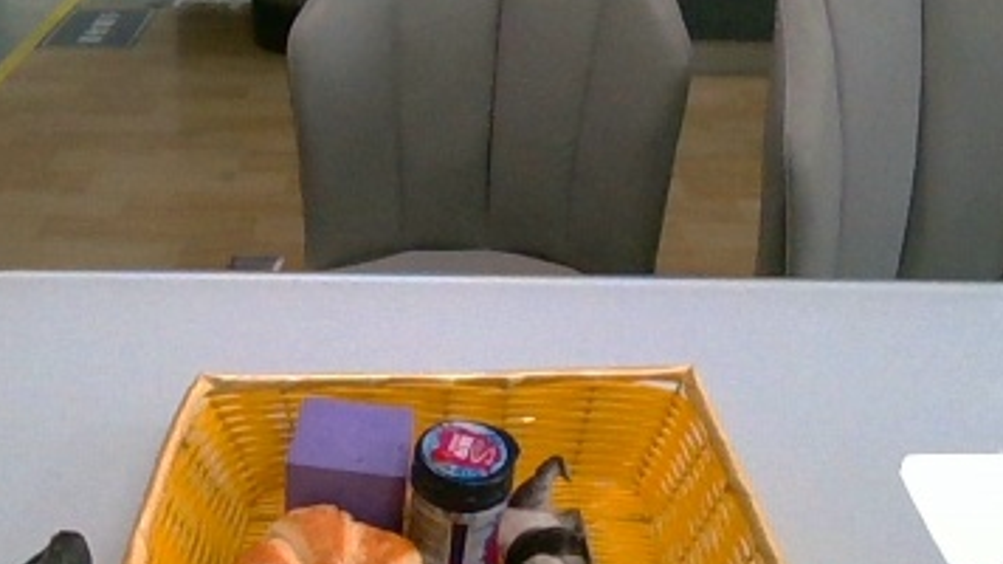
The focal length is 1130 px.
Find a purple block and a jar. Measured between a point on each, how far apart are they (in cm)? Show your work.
Purple block: at (353, 449), depth ≈ 54.3 cm
Jar: at (466, 458), depth ≈ 51.0 cm
Gap across the image ≈ 5.3 cm
Depth gap = 54.3 - 51.0 = 3.3 cm
Distance = sqrt(gap across the image^2 + depth gap^2) = sqrt(5.3^2 + 3.3^2) = 6.2 cm
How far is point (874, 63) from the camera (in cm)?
112.9
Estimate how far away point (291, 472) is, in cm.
53.7
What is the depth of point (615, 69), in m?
1.209
